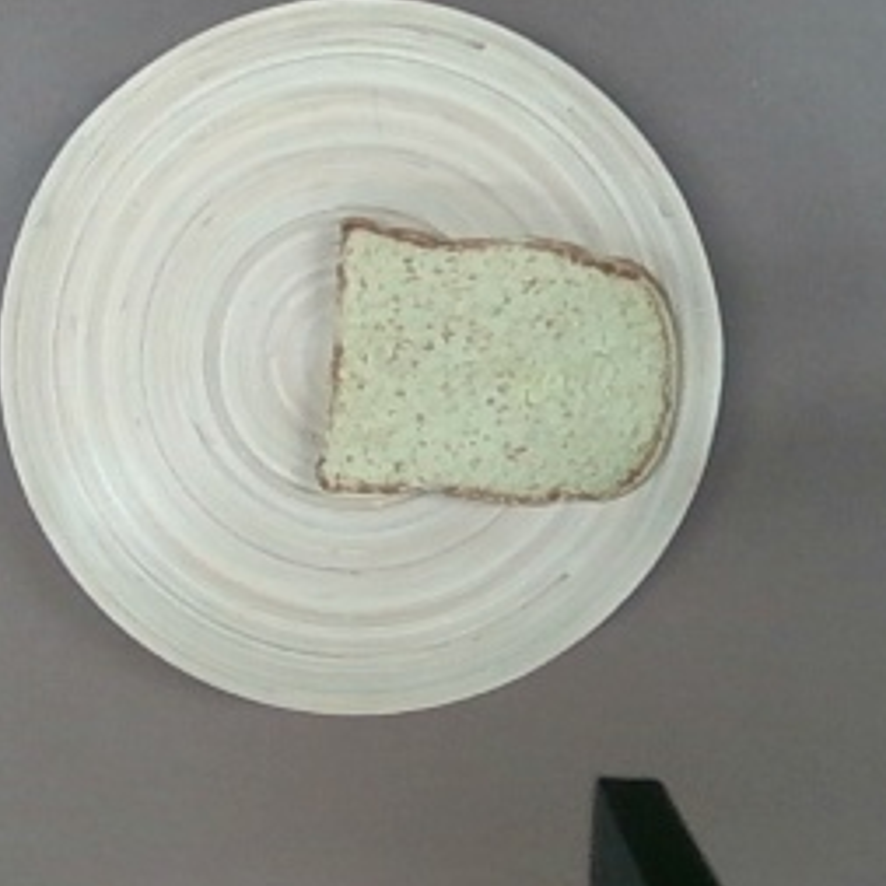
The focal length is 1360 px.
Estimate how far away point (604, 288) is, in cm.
55.8
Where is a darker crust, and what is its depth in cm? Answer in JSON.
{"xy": [418, 239], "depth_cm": 57.4}
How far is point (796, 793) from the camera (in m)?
0.622
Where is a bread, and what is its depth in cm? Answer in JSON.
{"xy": [502, 372], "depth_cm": 57.1}
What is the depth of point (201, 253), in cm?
59.3
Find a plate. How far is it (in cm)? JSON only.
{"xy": [169, 302], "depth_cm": 59.5}
